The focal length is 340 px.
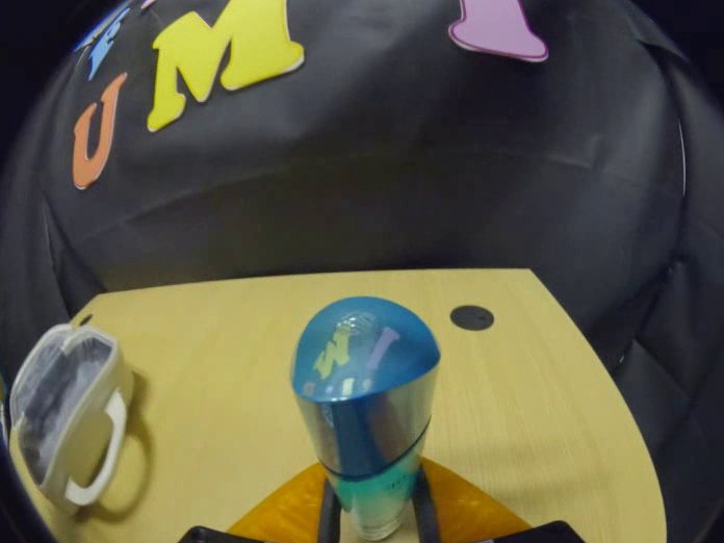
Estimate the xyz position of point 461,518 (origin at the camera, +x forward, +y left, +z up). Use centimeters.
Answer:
(7.4, -3.1, -8.3)

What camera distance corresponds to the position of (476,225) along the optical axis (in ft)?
1.825

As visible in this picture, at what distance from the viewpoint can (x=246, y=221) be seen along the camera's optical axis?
1.982 ft

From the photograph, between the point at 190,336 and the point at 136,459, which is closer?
the point at 136,459

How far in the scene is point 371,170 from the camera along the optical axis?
53.7 cm

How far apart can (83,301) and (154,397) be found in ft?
2.197

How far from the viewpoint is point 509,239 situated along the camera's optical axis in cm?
55.9

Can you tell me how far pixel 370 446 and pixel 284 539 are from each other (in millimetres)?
46

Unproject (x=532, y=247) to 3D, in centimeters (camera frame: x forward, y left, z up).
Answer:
(55.8, -30.1, 6.2)

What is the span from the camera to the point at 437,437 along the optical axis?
0.792ft

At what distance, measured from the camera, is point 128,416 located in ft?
0.962

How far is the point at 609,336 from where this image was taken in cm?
62.2

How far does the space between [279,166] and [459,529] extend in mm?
585

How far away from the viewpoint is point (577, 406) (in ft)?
0.802

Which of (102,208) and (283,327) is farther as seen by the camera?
(102,208)

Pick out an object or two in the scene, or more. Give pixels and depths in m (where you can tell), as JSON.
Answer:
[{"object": "suitcase", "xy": [68, 411]}, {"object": "teal bottle", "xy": [366, 401], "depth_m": 0.062}]

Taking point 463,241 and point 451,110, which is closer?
point 451,110

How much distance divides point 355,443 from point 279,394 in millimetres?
275
